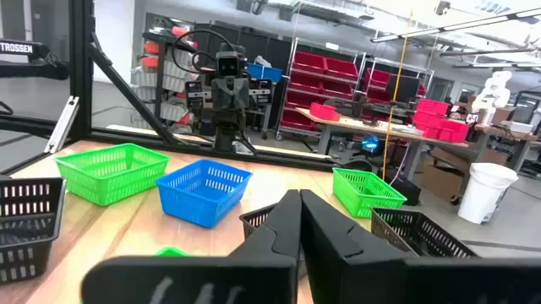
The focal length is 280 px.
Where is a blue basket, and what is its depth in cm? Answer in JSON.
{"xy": [201, 198], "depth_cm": 39.8}
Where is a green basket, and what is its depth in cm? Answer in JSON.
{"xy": [363, 198], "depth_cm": 54.2}
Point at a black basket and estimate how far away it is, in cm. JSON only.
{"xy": [30, 197], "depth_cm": 36.1}
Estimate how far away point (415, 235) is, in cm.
49.8
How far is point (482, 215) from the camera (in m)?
2.972
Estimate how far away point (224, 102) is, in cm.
53.5
